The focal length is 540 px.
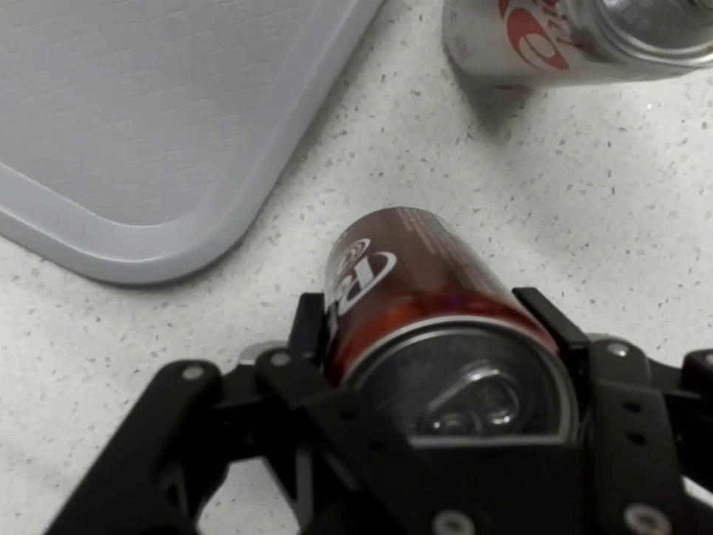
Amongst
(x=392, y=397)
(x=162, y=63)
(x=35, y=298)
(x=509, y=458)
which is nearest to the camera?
(x=509, y=458)

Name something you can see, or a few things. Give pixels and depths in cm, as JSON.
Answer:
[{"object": "red-brown can", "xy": [417, 276], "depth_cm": 14.3}]

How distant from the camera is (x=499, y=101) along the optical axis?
0.230 metres

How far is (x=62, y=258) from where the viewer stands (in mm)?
207

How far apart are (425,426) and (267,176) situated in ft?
0.379

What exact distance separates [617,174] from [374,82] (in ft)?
0.378

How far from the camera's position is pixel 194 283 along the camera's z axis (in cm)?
23.4

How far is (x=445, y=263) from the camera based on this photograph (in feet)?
0.493

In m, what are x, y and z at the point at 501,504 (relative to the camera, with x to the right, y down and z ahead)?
(0.021, 0.035, 0.082)

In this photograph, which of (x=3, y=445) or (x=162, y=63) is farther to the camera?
(x=3, y=445)

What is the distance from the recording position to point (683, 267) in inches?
10.41

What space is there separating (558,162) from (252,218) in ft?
0.440

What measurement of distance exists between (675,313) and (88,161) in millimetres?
275

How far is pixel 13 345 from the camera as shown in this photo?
0.230 m

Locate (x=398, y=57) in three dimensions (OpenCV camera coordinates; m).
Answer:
(0.017, -0.085, 0.219)

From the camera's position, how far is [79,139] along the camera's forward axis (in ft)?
0.682

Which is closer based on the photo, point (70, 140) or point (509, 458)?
point (509, 458)

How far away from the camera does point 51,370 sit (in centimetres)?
23.6
